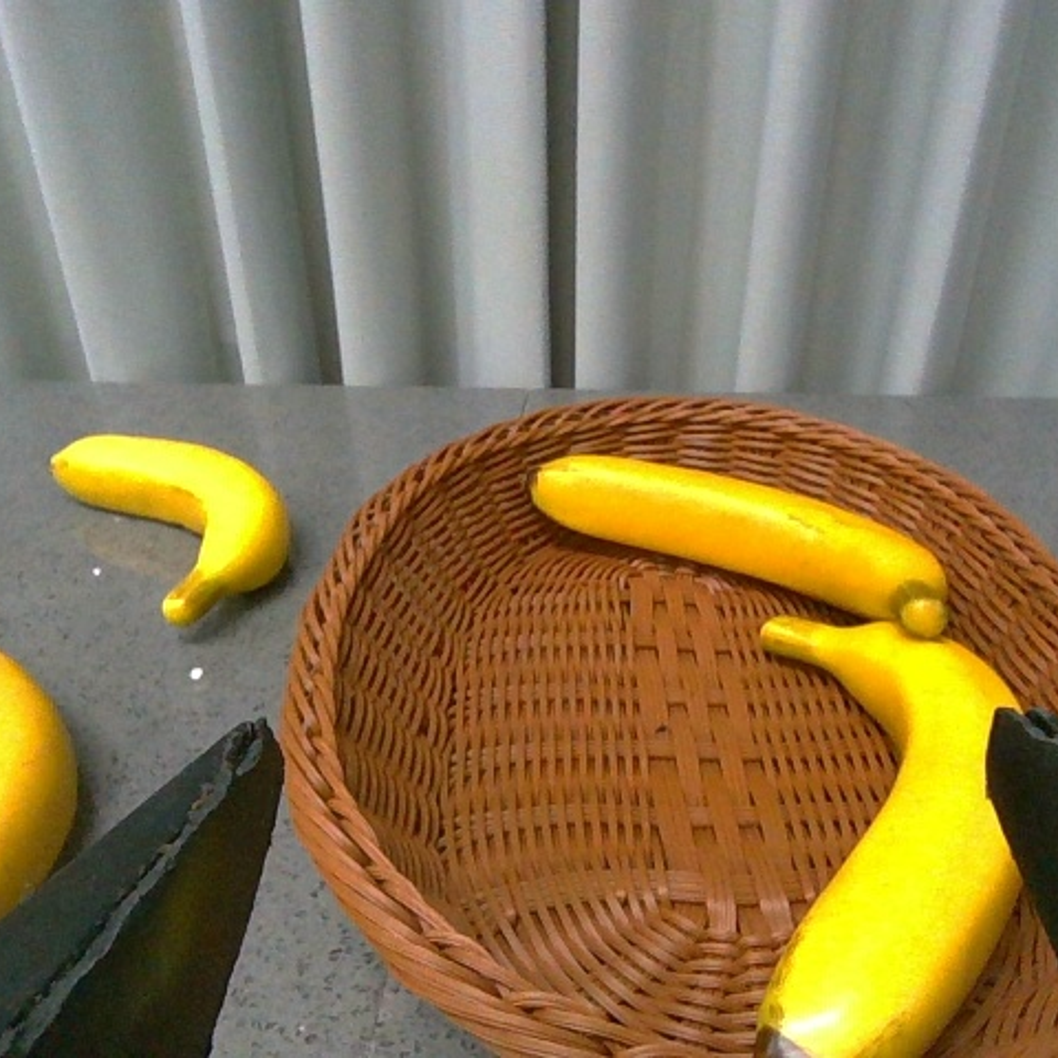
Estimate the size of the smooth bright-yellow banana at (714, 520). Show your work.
Real span ≈ 17.8 cm
Edges: (541, 467), (946, 591)
Span in pixels = √((946 − 541)² + (591 − 467)²) = 424 px
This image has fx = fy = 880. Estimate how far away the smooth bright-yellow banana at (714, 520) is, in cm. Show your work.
Distance = focal length × real span ÷ span in pixels = 880 × 17.8 ÷ 424 = 36.9 cm
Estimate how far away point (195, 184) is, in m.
0.630
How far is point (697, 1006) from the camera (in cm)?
22.8
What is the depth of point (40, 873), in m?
0.258
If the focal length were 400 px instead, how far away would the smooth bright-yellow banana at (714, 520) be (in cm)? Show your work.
Distance = focal length × real span ÷ span in pixels = 400 × 17.8 ÷ 424 = 16.8 cm
